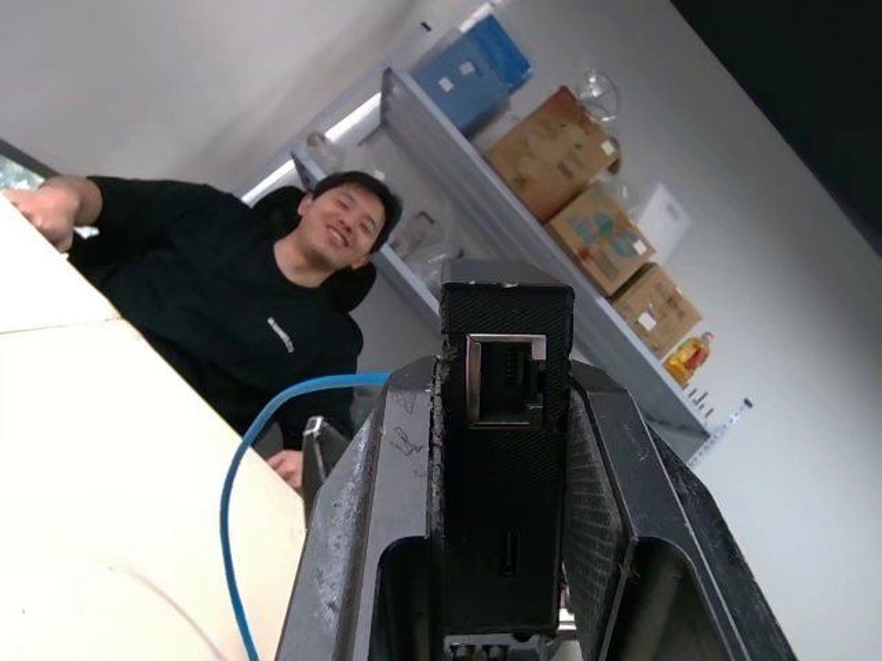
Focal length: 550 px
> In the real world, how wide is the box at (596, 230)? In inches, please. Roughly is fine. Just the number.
10
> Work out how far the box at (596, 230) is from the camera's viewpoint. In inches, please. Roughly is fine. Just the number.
56
